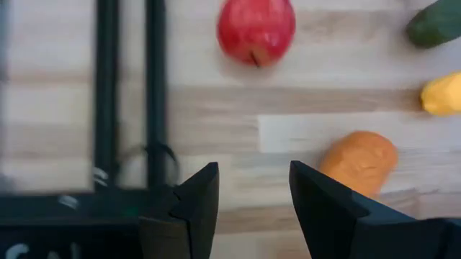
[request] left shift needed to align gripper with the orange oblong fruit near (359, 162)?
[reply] no
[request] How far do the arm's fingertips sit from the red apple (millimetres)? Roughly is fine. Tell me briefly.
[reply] approx 160 mm
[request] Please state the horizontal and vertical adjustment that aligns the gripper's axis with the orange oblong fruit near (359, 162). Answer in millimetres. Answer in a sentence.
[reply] Move 111 mm right and 49 mm down.
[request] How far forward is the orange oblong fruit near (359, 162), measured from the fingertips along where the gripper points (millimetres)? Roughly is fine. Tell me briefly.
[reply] 104 mm ahead.
